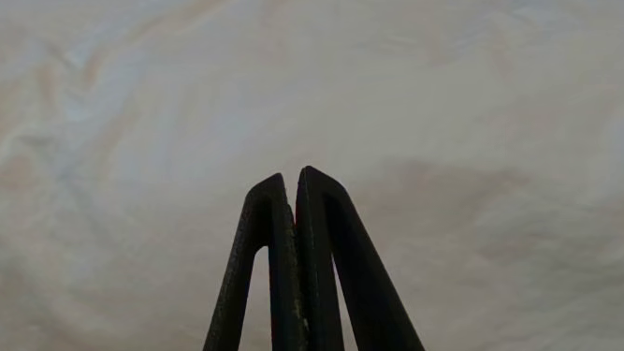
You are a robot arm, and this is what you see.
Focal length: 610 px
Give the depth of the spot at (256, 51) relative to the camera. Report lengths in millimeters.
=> approx. 435 millimetres
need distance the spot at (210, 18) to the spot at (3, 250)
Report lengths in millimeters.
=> approx. 232 millimetres
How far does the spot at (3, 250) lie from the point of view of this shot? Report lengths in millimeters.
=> approx. 359 millimetres
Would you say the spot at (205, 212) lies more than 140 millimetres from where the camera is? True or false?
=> true
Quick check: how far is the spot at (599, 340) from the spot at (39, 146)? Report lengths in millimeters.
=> approx. 352 millimetres
